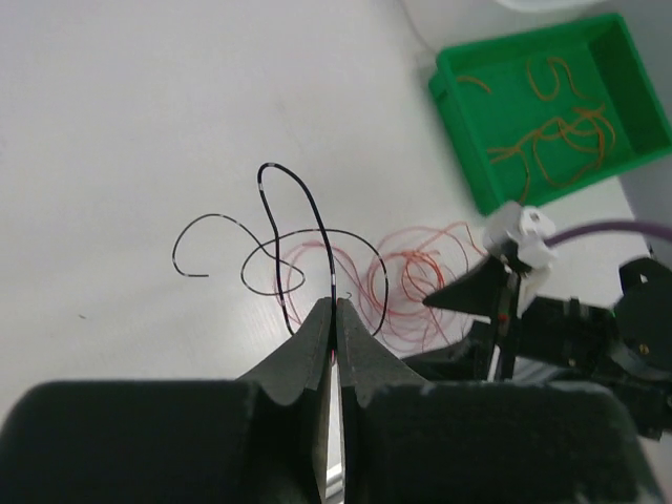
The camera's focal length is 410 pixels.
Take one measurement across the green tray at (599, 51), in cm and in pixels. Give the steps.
True span ~ 24.0 cm
Edges: (521, 34), (581, 187)
Span in pixels = sqrt((581 - 521)**2 + (187 - 34)**2) = 164 px
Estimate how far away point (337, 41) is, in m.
0.57
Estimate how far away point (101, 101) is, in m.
0.48
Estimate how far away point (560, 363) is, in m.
0.31
